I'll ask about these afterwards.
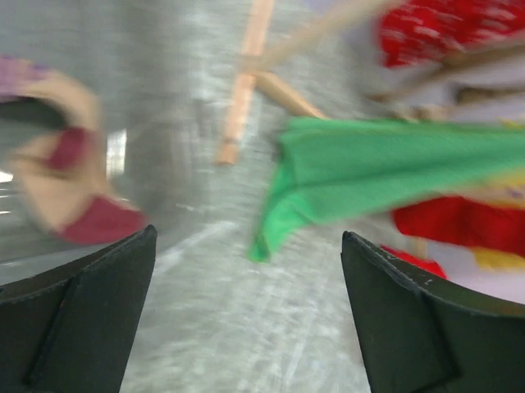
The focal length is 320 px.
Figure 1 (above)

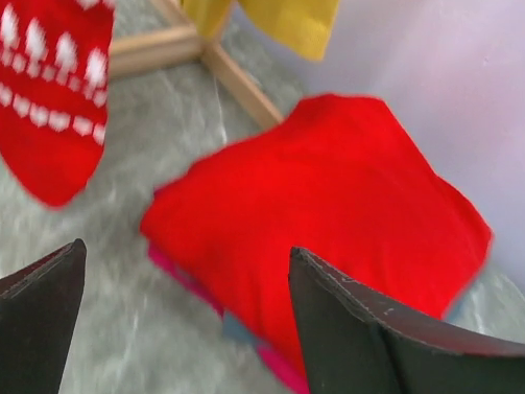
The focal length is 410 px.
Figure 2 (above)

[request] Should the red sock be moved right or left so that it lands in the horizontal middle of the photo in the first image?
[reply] left
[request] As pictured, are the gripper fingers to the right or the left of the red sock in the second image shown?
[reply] right
